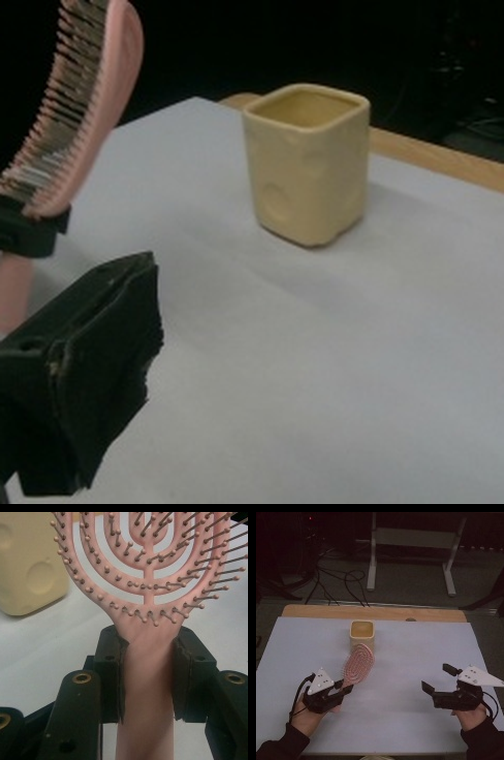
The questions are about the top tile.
narrower than 20cm, the cup @ x=309, y=162? (Y/N)
=> Y
Would you say the cup @ x=309, y=162 or the brush @ x=80, y=99 is farther from the camera?
=> cup
How long is the cup @ x=309, y=162 at its longest point, in cm? A rough figure will do. Number only.
=> 14
